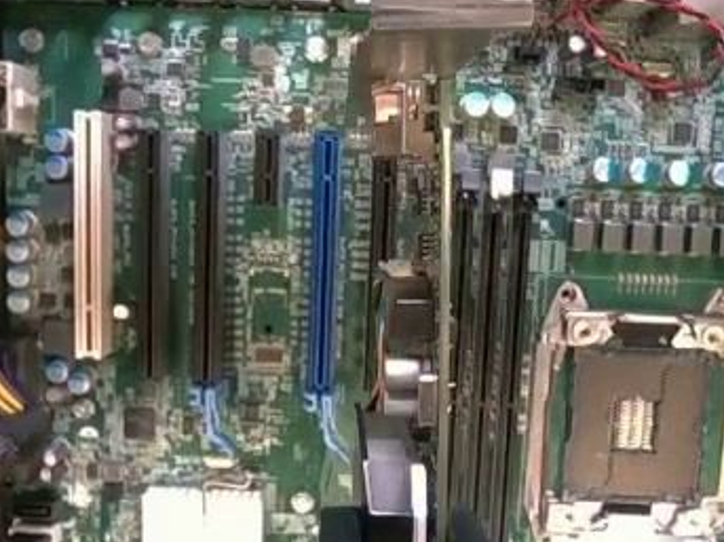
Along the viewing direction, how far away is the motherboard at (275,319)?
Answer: Approximately 30.1 centimeters.
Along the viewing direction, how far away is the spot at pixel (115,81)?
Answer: Approximately 29.2 centimeters.
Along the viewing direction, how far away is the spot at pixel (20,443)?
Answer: Approximately 23.6 centimeters.
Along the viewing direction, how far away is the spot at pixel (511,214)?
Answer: Approximately 29.4 centimeters.
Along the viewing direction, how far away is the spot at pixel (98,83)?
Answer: Approximately 29.3 centimeters.
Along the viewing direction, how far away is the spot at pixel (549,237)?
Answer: Approximately 29.8 centimeters.
